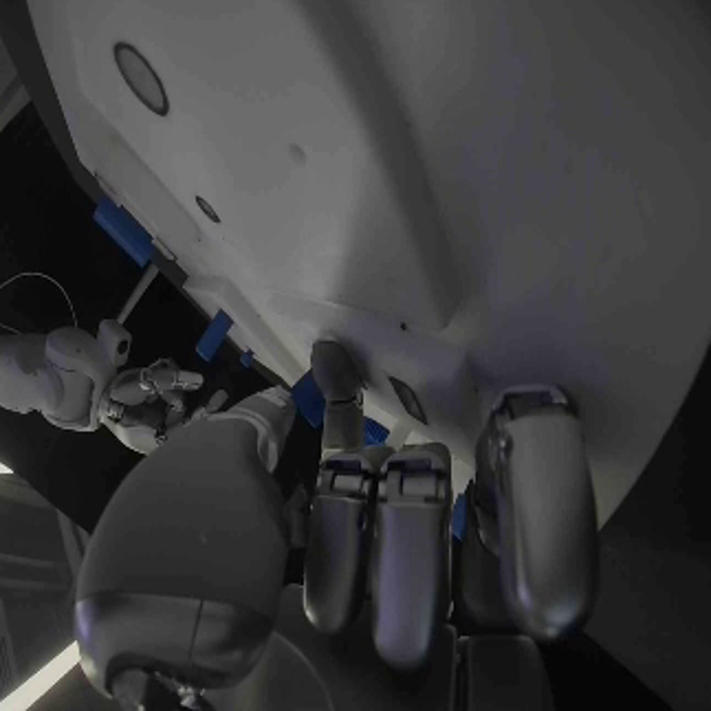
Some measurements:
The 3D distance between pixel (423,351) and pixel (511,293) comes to 0.032m.
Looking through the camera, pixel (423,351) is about 0.088m away.
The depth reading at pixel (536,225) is 0.046m.
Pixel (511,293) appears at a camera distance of 0.060m.
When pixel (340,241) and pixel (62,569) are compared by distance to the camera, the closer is pixel (340,241).
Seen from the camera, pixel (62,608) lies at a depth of 1.195m.
